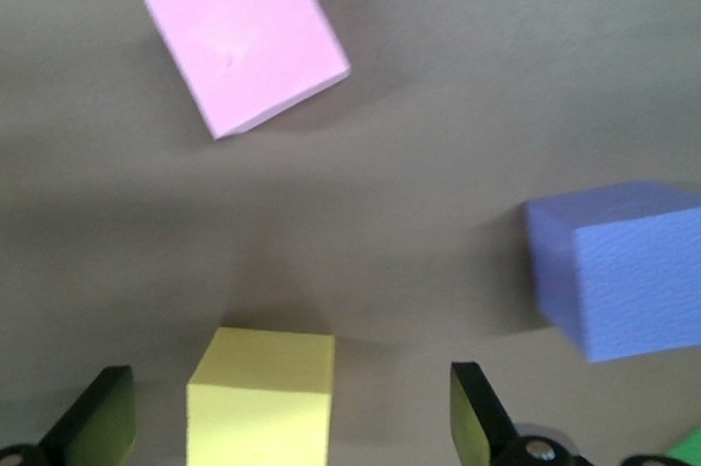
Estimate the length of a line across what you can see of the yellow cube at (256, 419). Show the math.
True span ≈ 6.2 cm
Edge pixels: (186, 415), (329, 424)
Apparent span = √((329 − 186)² + (424 − 415)²) = 143 px
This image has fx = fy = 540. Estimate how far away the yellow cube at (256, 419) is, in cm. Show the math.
Distance = focal length × true span ÷ apparent span = 540 × 6.2 ÷ 143 = 23.4 cm
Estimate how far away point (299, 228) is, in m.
0.278
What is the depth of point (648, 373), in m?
0.284
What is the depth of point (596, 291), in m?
0.217
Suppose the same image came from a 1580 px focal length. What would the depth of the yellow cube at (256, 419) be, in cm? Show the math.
Distance = focal length × true span ÷ apparent span = 1580 × 6.2 ÷ 143 = 68.5 cm
